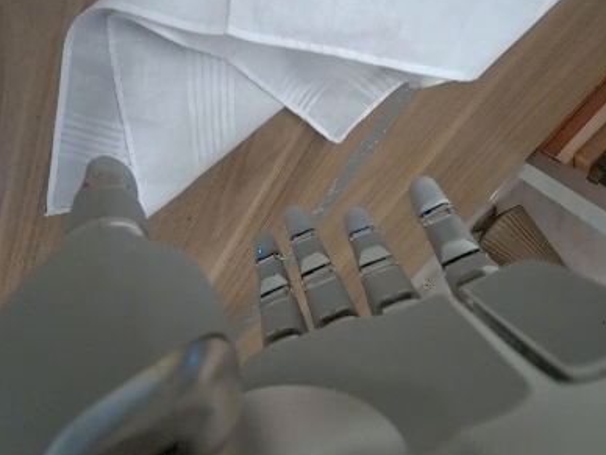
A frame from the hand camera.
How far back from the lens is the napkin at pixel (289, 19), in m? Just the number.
0.17
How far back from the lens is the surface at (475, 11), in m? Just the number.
0.18
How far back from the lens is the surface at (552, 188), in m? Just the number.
0.46
